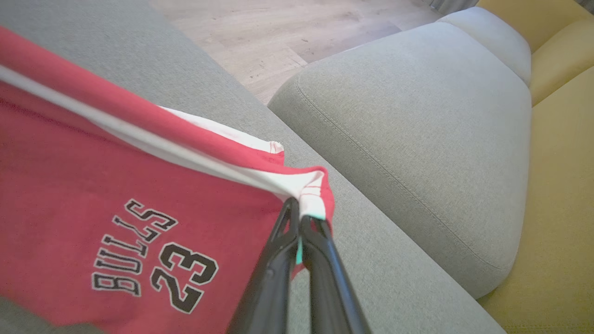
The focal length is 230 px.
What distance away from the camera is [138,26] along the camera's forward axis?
0.32m

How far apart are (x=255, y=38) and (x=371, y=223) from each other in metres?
1.10

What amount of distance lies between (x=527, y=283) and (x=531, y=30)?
2.22 metres

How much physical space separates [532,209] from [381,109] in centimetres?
41.7

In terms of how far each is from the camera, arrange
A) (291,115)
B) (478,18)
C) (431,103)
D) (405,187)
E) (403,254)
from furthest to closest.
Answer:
(478,18) → (431,103) → (291,115) → (405,187) → (403,254)

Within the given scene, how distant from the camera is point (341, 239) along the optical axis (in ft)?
0.80

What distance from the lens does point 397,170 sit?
390 mm

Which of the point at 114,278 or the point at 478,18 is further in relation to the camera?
the point at 478,18

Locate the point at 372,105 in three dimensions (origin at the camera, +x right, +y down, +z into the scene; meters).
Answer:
(0.141, -0.150, 0.428)

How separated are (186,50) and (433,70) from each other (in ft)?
1.93

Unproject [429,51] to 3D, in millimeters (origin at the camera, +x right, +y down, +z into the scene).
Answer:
(386, -395, 658)

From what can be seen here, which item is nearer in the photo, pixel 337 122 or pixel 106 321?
pixel 106 321

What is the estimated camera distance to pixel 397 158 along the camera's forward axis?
39.4 cm

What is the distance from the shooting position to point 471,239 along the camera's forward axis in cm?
37.1

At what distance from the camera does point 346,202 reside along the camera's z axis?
0.28 metres

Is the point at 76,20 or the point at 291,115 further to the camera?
the point at 291,115

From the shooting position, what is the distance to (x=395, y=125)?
1.370ft

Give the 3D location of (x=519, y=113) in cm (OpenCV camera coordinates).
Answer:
(69.7, -22.7, 68.9)

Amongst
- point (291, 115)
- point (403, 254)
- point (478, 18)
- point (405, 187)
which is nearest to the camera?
point (403, 254)

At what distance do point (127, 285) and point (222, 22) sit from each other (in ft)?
4.02

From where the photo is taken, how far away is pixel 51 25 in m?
0.26

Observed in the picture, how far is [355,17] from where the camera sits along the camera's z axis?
1.56 m

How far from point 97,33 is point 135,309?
341mm
